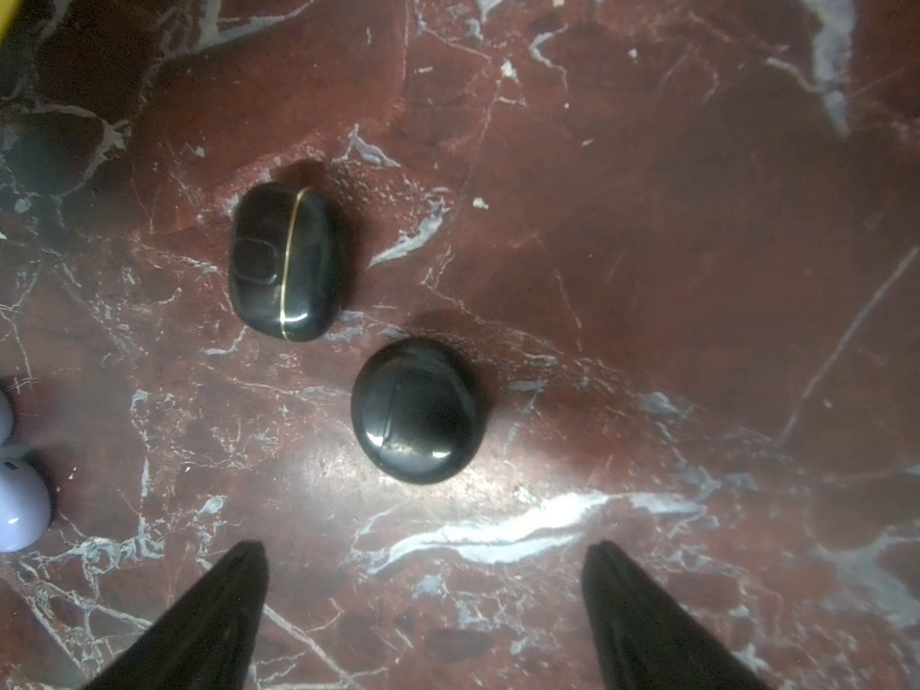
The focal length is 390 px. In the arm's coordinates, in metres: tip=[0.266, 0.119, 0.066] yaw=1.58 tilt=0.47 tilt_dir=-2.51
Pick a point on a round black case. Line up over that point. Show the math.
Round black case: pixel (417, 409)
Going straight down, the gripper lands at: (465, 466)
Gap right in the picture: about -0.014 m
Gap up in the picture: about 0.025 m
Picture right, in the arm's axes = (cos(yaw), sin(yaw)) = (cos(1.58), sin(1.58)) = (-0.009, 1.000)
Picture up, in the arm's axes = (-sin(yaw), cos(yaw)) = (-1.000, -0.009)
Move = gap right * picture right + gap up * picture up = -0.014 * (-0.009, 1.000) + 0.025 * (-1.000, -0.009) = (-0.025, -0.014) m
Goal = tip + move = (0.266, 0.119) + (-0.025, -0.014) = (0.241, 0.105) m
Distance to move = sqrt((-0.025)^2 + (-0.014)^2) = 0.029 m
Lined up already (within 0.02 m)? 0.029 >= 0.02, so no
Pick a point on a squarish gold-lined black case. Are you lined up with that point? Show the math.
Squarish gold-lined black case: pixel (288, 263)
Going straight down, the gripper lands at: (465, 466)
Gap right in the picture: about -0.059 m
Gap up in the picture: about 0.071 m
Picture right, in the arm's axes = (cos(yaw), sin(yaw)) = (cos(1.58), sin(1.58)) = (-0.009, 1.000)
Picture up, in the arm's axes = (-sin(yaw), cos(yaw)) = (-1.000, -0.009)
Move = gap right * picture right + gap up * picture up = -0.059 * (-0.009, 1.000) + 0.071 * (-1.000, -0.009) = (-0.070, -0.060) m
Goal = tip + move = (0.266, 0.119) + (-0.070, -0.060) = (0.196, 0.059) m
Distance to move = sqrt((-0.070)^2 + (-0.060)^2) = 0.092 m
Lined up (within 0.02 m)? 0.092 >= 0.02, so no
